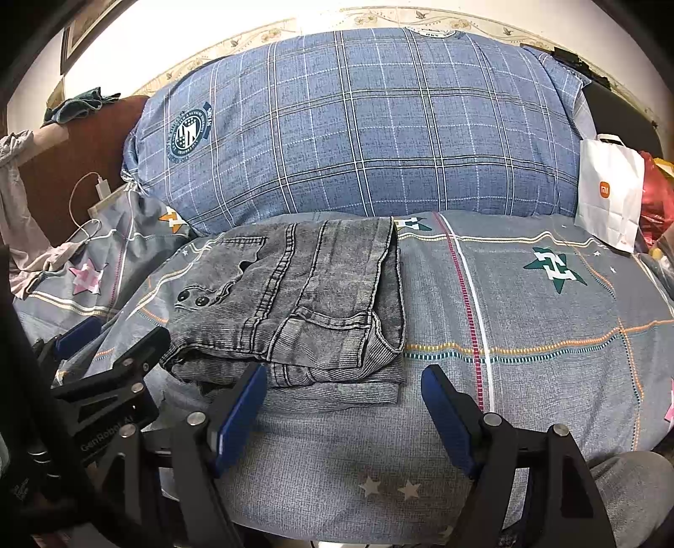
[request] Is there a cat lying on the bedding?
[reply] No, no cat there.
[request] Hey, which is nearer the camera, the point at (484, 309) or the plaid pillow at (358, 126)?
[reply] the point at (484, 309)
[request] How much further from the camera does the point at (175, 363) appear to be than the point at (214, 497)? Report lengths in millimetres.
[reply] 143 millimetres
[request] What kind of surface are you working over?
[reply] A bed or couch with a grey-blue patterned cover.
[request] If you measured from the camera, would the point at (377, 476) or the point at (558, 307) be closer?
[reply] the point at (377, 476)
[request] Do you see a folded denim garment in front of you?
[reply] Yes, a folded grey denim garment is in view.
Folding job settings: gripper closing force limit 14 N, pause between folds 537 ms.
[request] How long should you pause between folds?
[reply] 537 ms.
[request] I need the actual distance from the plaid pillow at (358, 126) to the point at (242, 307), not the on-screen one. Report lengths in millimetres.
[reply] 424 millimetres
